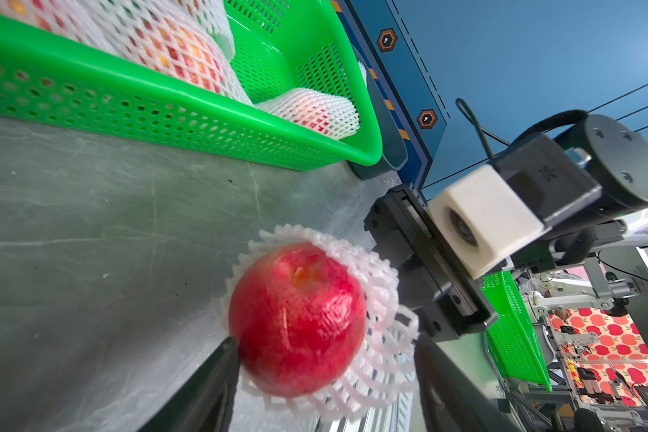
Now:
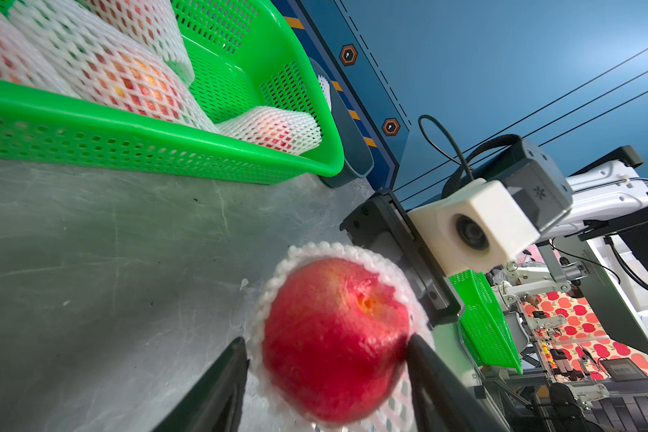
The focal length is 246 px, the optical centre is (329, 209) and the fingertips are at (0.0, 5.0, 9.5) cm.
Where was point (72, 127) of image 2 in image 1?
[120, 90]
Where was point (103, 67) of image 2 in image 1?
[149, 34]
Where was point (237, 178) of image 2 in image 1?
[271, 161]
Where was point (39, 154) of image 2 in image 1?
[85, 123]
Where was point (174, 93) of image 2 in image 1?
[217, 67]
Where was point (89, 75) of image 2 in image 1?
[135, 42]
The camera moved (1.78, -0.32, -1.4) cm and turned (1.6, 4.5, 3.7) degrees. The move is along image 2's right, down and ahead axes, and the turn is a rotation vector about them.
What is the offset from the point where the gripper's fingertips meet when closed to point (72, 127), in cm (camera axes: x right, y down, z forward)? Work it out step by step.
Same point in image 1: (120, 90)
Lens distortion: small, but non-square pixels can throw off triangulation
Estimated depth ≈ 11.2 cm
Right of the camera ≈ -11.7 cm
Down from the camera ≈ -3.5 cm
Offset = (right, down, depth) - fingertips = (-11.7, -3.5, 11.2) - (0.0, 5.0, 9.5) = (-11.7, -8.5, 1.7) cm
If I closed now, would that point be between the fingertips? no
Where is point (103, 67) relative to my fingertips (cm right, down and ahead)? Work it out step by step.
Same point in image 1: (149, 34)
Lens distortion: small, but non-square pixels can throw off triangulation
Estimated depth ≈ 16.3 cm
Right of the camera ≈ -15.0 cm
Down from the camera ≈ -8.9 cm
Offset = (right, down, depth) - fingertips = (-15.0, -8.9, 16.3) - (0.0, 5.0, 9.5) = (-15.0, -13.9, 6.8) cm
If I closed now, would that point be between the fingertips? no
